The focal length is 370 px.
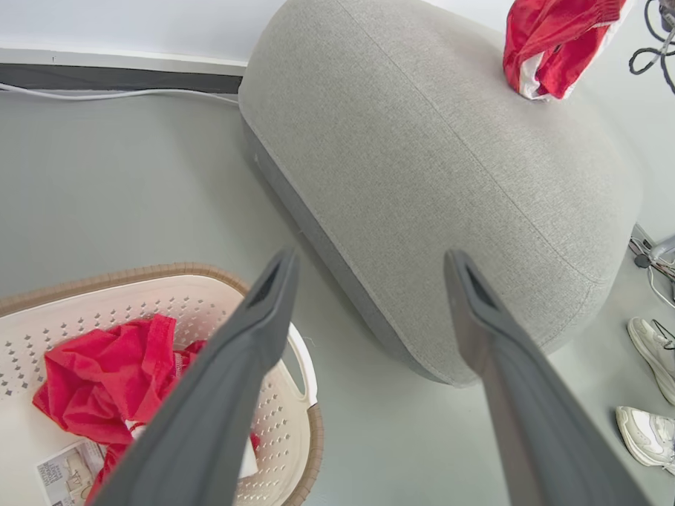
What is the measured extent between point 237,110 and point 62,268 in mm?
420

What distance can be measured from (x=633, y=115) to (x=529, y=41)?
1.255 metres

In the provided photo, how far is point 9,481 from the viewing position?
0.984 ft

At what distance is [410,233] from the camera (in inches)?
15.78

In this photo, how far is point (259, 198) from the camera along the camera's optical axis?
0.605 metres

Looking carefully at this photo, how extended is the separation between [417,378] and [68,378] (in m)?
0.440

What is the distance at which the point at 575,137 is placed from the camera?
0.443 m

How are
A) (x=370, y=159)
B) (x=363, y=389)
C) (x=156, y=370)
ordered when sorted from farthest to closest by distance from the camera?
(x=363, y=389), (x=370, y=159), (x=156, y=370)

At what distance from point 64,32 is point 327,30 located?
1.162 ft

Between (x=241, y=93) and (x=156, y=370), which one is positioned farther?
(x=241, y=93)

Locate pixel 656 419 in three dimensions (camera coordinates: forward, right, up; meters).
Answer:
(0.718, 0.679, -0.357)

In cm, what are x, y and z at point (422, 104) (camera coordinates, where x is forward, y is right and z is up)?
(38.1, 9.2, 16.0)

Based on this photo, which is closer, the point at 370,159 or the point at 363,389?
the point at 370,159

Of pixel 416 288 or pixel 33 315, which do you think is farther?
pixel 416 288

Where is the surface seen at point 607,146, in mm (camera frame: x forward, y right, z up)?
(486, 386, 152)

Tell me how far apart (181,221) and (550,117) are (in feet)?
1.673

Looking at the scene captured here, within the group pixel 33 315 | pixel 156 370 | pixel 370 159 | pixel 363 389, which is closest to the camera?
pixel 33 315

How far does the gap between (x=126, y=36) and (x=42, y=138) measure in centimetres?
18.7

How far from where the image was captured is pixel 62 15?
455mm

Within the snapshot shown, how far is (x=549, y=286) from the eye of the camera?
343 mm

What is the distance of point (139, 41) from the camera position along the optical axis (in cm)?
53.8

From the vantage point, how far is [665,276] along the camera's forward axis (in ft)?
4.623

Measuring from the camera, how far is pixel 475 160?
1.178 feet
